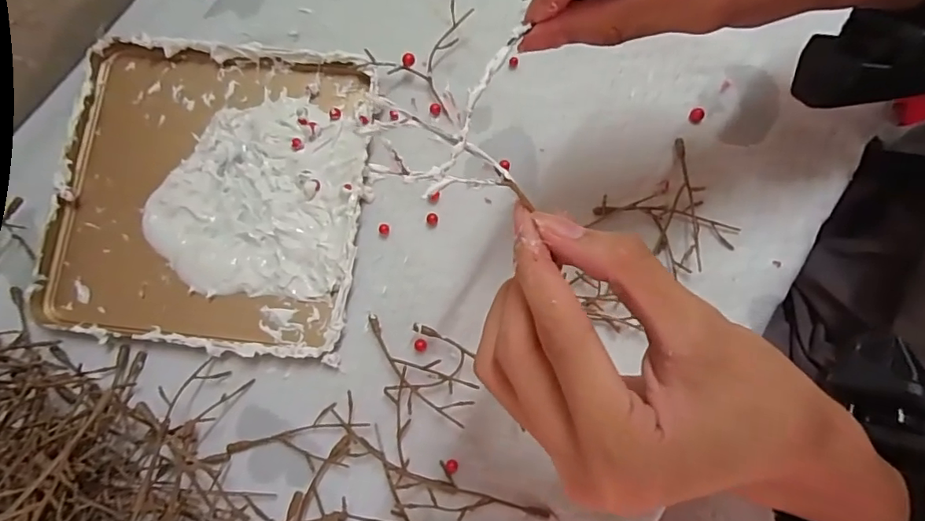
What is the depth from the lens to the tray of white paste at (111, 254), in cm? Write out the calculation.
Edge pixels: (51, 197), (356, 230)
Physical span across the line of sight ≈ 18.9 cm
Span in the image = √((356 - 51)² + (230 - 197)²) = 307 px
Focal length ≈ 520 px
Distance = focal length × physical span / span in the image = 520 × 18.9 / 307 = 32.0 cm
